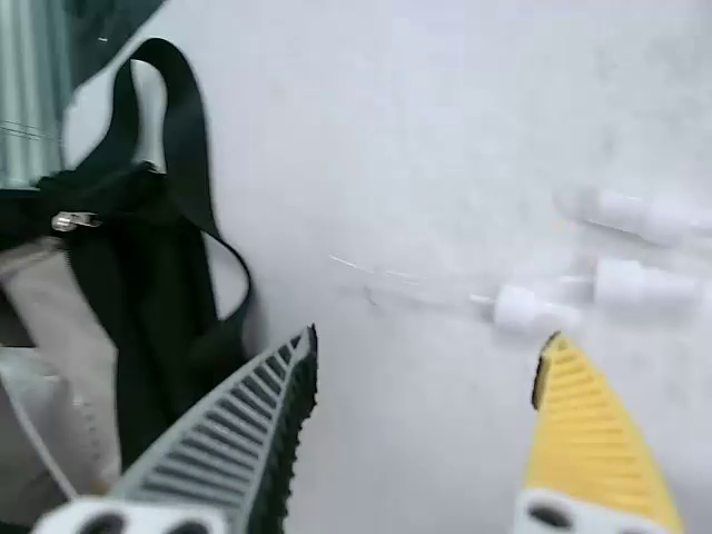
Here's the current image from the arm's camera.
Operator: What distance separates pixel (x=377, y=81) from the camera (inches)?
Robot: 12.9
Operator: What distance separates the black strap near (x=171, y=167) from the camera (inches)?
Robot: 16.1
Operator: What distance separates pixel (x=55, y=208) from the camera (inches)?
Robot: 13.3
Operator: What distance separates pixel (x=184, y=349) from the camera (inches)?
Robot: 14.0
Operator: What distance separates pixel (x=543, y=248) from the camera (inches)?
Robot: 10.3
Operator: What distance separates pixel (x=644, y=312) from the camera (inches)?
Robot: 9.2
